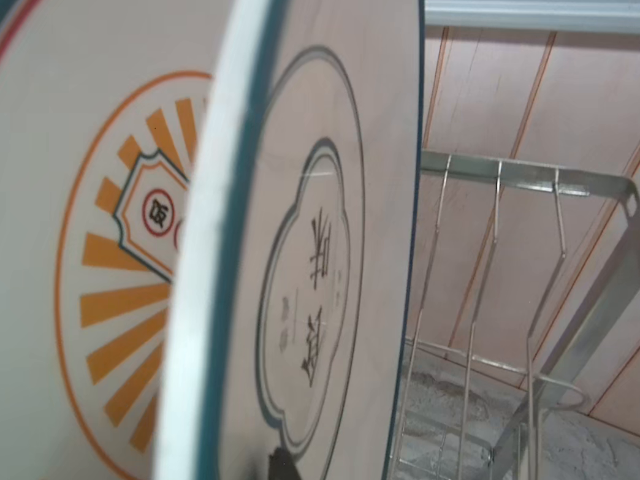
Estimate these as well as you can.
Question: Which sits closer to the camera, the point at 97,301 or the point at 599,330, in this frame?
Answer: point at 97,301

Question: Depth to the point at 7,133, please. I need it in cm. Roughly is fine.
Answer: 6

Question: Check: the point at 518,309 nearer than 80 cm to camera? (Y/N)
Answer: Y

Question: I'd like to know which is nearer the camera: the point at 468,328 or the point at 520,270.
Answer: point at 520,270

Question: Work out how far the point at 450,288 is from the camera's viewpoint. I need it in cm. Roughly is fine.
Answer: 49

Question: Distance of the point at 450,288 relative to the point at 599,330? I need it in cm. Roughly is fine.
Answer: 24

